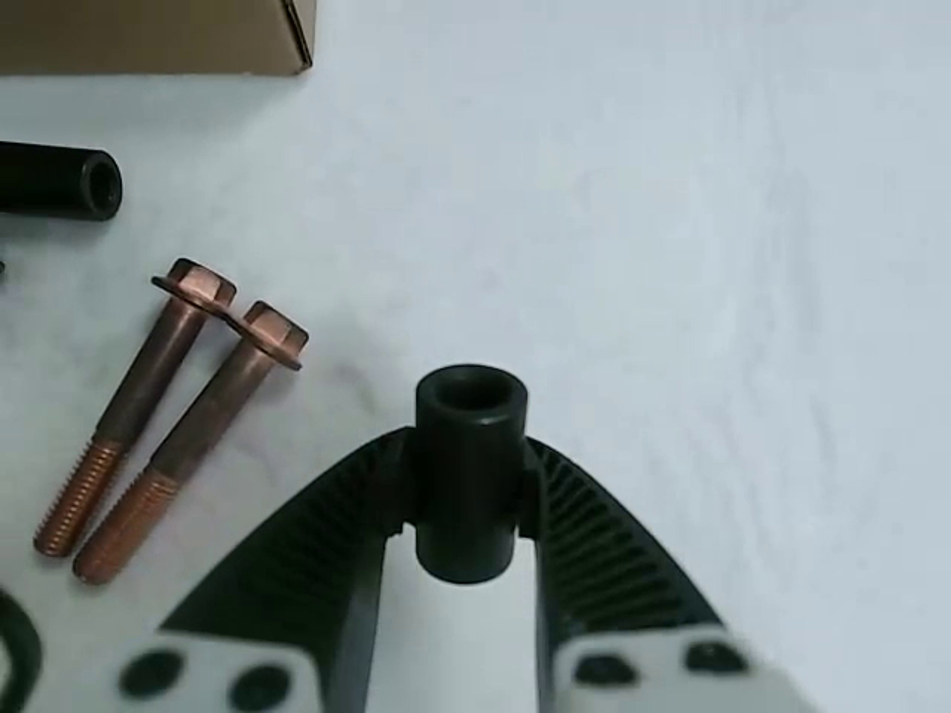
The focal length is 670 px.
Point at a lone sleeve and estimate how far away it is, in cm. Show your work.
Location: (58, 183)
Edges: (57, 216), (63, 147)
Size in pixels = sqrt((63 - 57)**2 + (216 - 147)**2) = 69 px
True size ~ 1.7 cm
Distance = focal length * true size / size in pixels = 670 * 1.7 / 69 = 16.5 cm
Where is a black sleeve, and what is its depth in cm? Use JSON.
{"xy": [471, 425], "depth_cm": 11.5}
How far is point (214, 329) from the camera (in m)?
0.169
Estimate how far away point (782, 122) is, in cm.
18.5
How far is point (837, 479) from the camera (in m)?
0.165
